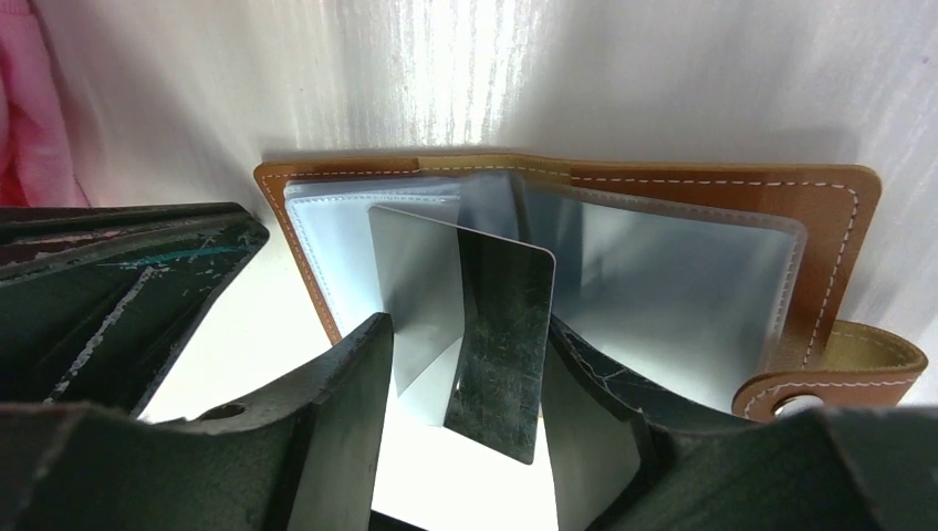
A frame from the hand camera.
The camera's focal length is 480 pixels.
### Determine the left-right offset of the grey-silver credit card at <503, 332> from the fingertips. [millimeters] Roughly is fine.
right: 12 mm

